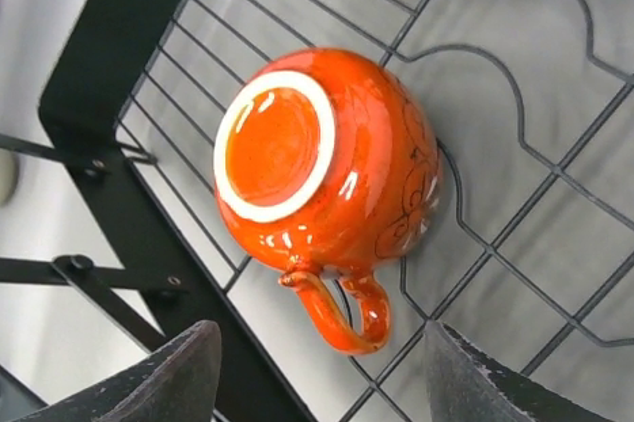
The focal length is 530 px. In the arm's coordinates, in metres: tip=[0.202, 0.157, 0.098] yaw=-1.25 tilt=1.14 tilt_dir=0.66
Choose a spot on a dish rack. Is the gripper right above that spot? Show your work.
Dish rack: at (585, 73)
Where the gripper would land: (443, 338)
Offset right in the picture ≈ 0.061 m
Offset up in the picture ≈ 0.097 m
Picture right, in the arm's axes = (cos(yaw), sin(yaw)) = (cos(-1.25), sin(-1.25)) = (0.315, -0.949)
Picture up, in the arm's axes = (-sin(yaw), cos(yaw)) = (0.949, 0.315)
Move = offset right × picture right + offset up × picture up = 0.061 × (0.315, -0.949) + 0.097 × (0.949, 0.315) = (0.111, -0.027) m
Target = tip + move = (0.202, 0.157) + (0.111, -0.027) = (0.313, 0.130) m
Length of the move = √(0.111² + (-0.027)²) = 0.114 m
Lined up (within 0.02 m)? 0.114 ≥ 0.02, so no
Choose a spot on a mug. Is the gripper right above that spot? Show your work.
Mug: at (329, 164)
Where the gripper would land: (443, 338)
Offset right in the picture ≈ -0.001 m
Offset up in the picture ≈ 0.050 m
Picture right, in the arm's axes = (cos(yaw), sin(yaw)) = (cos(-1.25), sin(-1.25)) = (0.315, -0.949)
Picture up, in the arm's axes = (-sin(yaw), cos(yaw)) = (0.949, 0.315)
Move = offset right × picture right + offset up × picture up = -0.001 × (0.315, -0.949) + 0.050 × (0.949, 0.315) = (0.047, 0.017) m
Target = tip + move = (0.202, 0.157) + (0.047, 0.017) = (0.249, 0.174) m
Length of the move = √(0.047² + 0.017²) = 0.050 m
Lined up (within 0.02 m)? 0.050 ≥ 0.02, so no
